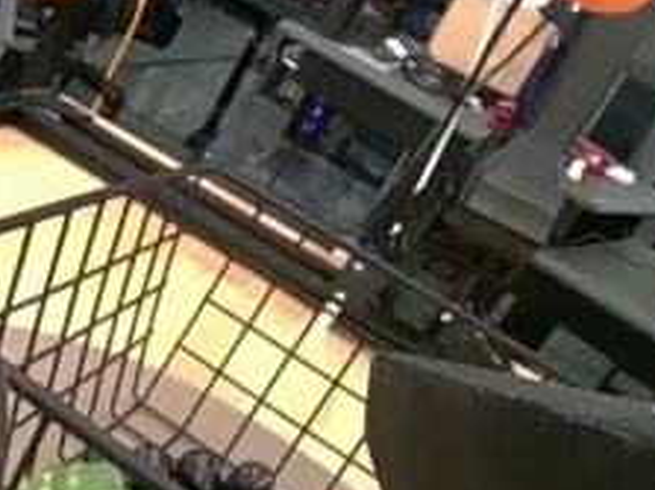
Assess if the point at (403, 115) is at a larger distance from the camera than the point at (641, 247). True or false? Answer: False.
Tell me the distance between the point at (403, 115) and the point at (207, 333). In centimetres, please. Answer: 53.6
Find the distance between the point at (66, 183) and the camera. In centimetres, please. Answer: 77.5
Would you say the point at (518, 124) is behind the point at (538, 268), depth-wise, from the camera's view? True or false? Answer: False.
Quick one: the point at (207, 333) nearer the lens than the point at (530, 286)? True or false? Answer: True.
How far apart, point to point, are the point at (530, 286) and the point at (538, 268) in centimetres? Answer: 2.5
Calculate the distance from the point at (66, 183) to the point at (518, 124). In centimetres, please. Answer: 35.3
